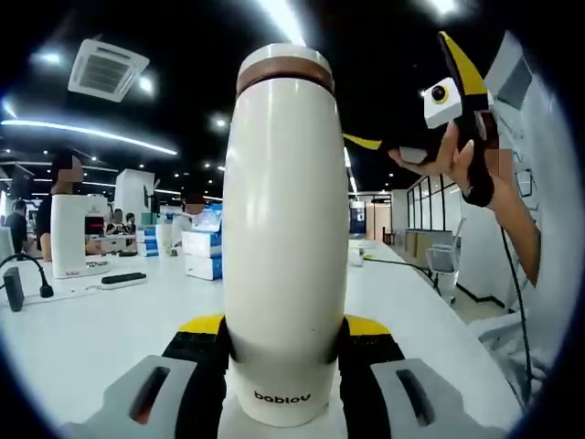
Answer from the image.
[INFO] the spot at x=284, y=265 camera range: 7cm.
